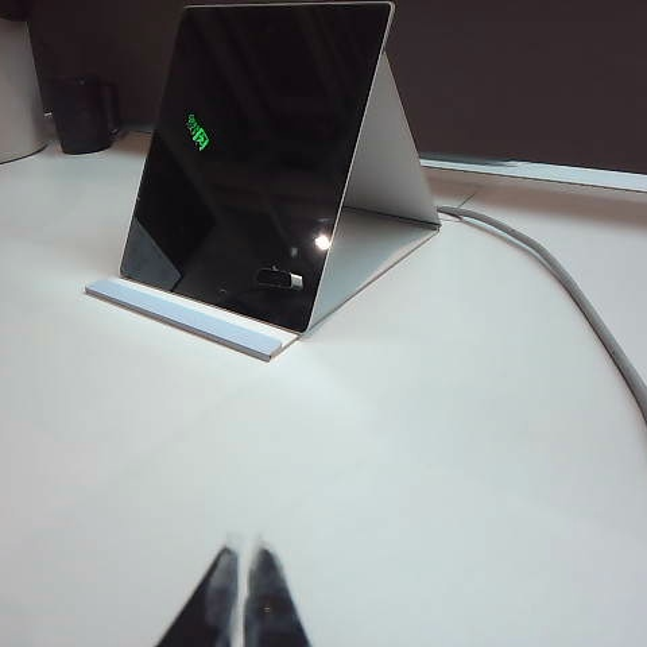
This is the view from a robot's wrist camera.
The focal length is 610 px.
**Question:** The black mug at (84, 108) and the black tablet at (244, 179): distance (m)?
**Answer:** Around 0.537 m, point to point.

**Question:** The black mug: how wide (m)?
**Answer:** 0.092 m wide.

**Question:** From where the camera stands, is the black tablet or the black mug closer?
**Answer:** The nearer one is the black tablet.

